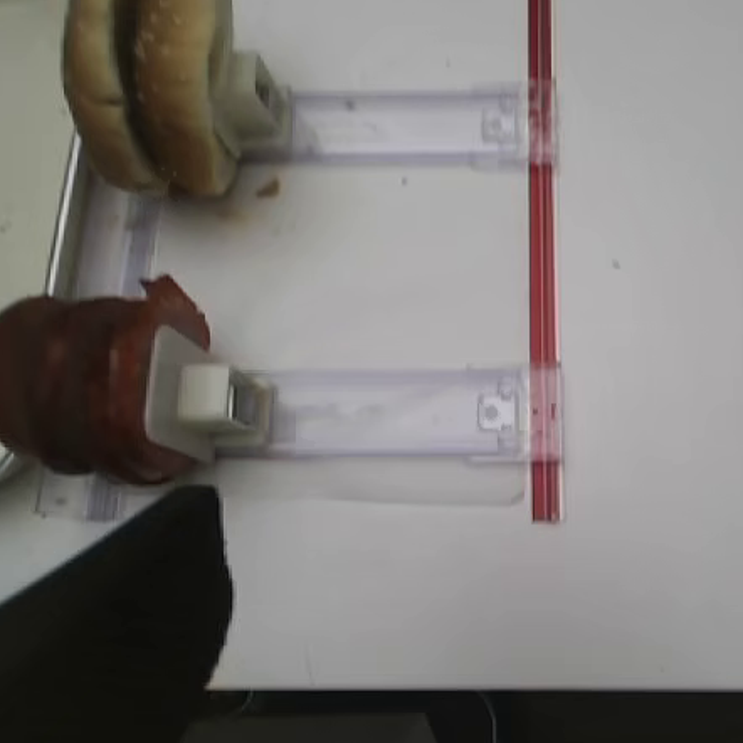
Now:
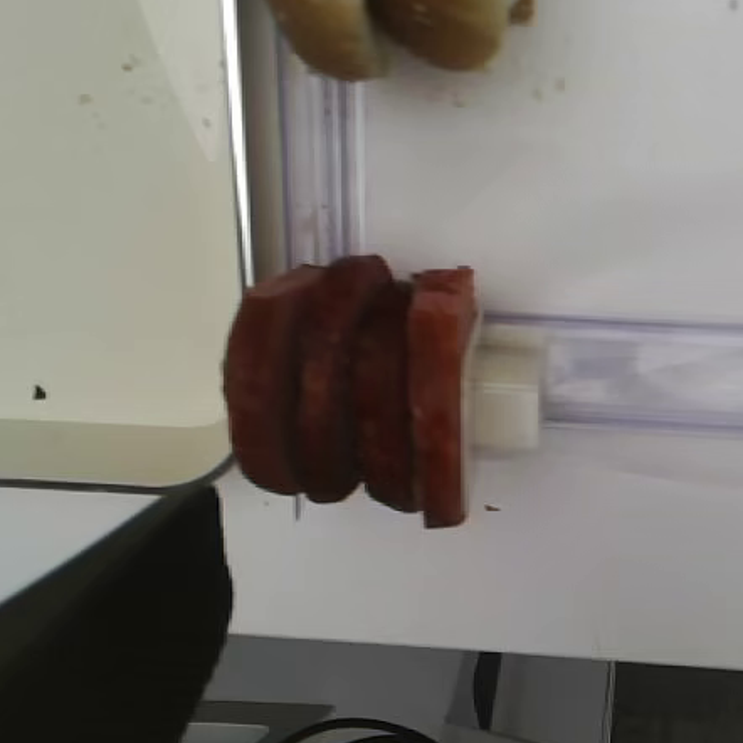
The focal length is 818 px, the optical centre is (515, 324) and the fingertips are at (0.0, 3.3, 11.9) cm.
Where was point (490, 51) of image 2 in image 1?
[205, 154]
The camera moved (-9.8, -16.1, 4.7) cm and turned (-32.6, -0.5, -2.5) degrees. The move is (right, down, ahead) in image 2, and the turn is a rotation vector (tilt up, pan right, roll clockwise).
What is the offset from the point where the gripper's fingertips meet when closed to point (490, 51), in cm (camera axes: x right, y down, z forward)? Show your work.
Same point in image 1: (205, 154)
Lens distortion: small
Without the rotation = (205, 154) rotated by (32.6, 0.5, 2.5) degrees = (122, -495)
Parallax in y = -495 - 51 = -546 px
Pixels from centre = -495 - 324 = -819 px
Depth = (focal length · move down - pixels from centre · move ahead) / parallax = (818 · (-16.1) - (-819) · 4.7) / (-546) = (-13169.8 - (-3849.3)) / (-546) = -9320.5 / (-546) = 17.1 cm
Right of the camera = (x - centre x) · depth / focal length = (490 - 515) · 17.1 / 818 = -0.5 cm
Down from the camera = (y - centre y) · depth / focal length = (51 - 324) · 17.1 / 818 = -5.7 cm
Offset = (right, down, depth) - fingertips = (-0.5, -5.7, 17.1) - (0.0, 3.3, 11.9) = (-0.5, -9.0, 5.2) cm
Between the fingers? no
